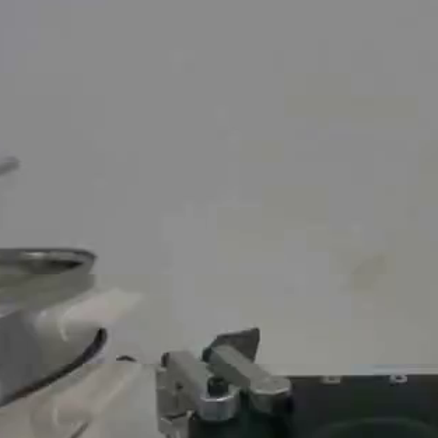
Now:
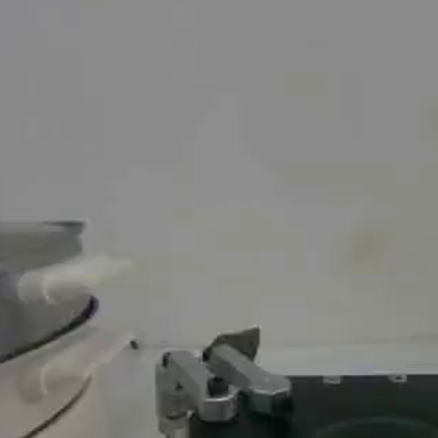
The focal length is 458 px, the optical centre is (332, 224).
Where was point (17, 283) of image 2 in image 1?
[35, 320]
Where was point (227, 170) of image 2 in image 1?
[231, 196]
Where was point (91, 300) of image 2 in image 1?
[100, 331]
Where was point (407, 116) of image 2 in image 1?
[409, 150]
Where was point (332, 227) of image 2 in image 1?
[332, 255]
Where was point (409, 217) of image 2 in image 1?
[407, 247]
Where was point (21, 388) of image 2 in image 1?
[35, 421]
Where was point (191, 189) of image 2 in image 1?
[195, 213]
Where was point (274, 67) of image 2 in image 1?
[281, 99]
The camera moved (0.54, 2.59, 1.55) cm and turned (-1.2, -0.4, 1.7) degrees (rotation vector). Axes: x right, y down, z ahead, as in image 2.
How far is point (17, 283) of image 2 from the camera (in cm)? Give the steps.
Match in image 1: (35, 320)
Lens distortion: too large to triangulate
Estimated depth: about 28.6 cm
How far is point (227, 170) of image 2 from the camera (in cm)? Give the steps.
Match in image 1: (231, 196)
Lens distortion: small
Corrected for the turn = (231, 196) rotated by (1.2, 0.4, -1.7) degrees = (233, 189)
Disparity in y = 189 - 170 = 19 px
Pixels from centre = 189 - 224 = -35 px
Depth = (focal length * move down - pixels from centre * move ahead) / disparity = (458 * 2.59 - (-35) * 1.55) / 19 = (1186.22 - (-54.25)) / 19 = 1240.47 / 19 = 65.3 cm
